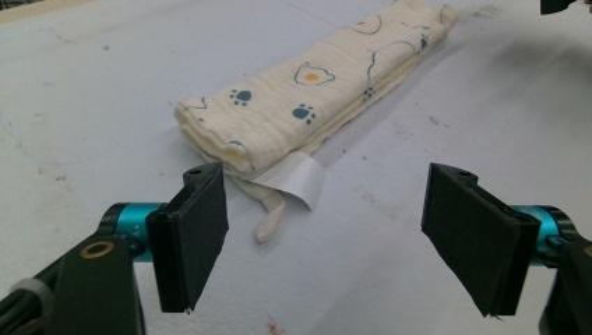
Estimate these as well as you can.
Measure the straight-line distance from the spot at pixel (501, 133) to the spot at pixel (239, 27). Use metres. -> Estimated: 0.254 m.
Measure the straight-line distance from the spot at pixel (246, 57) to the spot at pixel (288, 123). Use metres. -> Estimated: 0.121 m.
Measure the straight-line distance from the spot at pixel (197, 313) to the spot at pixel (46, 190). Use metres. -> Estimated: 0.116 m.
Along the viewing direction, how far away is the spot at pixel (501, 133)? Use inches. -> 9.1 in.
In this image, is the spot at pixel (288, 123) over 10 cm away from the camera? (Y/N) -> Y
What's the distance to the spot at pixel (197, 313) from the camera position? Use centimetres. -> 13.7 cm.
